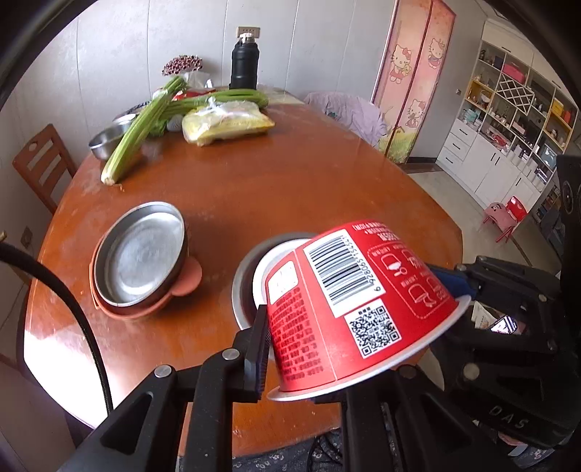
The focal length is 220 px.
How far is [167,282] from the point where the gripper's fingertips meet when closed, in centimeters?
13.1

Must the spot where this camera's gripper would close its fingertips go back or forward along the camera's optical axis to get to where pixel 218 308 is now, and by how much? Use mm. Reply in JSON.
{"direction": "forward", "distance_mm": 97}

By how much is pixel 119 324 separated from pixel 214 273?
13.6cm

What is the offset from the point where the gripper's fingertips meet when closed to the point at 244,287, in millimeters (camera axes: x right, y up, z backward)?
(-40, 4, -69)

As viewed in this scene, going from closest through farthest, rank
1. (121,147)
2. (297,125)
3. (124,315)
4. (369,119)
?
(124,315) < (121,147) < (297,125) < (369,119)

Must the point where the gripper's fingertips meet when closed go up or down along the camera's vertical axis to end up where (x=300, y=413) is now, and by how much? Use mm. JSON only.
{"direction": "down", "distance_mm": 115}

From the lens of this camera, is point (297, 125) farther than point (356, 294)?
Yes

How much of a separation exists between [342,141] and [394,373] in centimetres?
59.6

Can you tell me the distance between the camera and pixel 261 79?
3.207 feet

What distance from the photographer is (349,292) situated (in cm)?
7.1

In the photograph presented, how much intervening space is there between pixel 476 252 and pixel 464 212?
614mm

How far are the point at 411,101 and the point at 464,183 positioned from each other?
1.475 meters

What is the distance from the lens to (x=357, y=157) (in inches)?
19.14

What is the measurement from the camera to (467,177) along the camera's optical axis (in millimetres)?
2098

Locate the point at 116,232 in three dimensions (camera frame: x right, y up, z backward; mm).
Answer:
(-228, 27, -229)

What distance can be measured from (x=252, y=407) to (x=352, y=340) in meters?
0.166

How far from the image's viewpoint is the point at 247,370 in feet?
0.236

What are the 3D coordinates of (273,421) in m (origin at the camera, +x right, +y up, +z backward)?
(-0.014, -0.154, -0.162)

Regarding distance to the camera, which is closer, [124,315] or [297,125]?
[124,315]

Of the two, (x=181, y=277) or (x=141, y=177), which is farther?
(x=141, y=177)

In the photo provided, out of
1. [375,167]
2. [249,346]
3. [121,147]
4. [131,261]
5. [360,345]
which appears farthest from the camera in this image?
[375,167]

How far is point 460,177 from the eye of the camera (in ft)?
7.176

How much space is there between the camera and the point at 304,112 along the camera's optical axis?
67.8 cm

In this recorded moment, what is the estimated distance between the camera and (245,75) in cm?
60.6

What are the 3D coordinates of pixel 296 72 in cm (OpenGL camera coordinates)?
(4.9, 108.5, -101.0)

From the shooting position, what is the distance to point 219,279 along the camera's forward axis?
0.249 metres

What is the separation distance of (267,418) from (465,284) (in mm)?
192
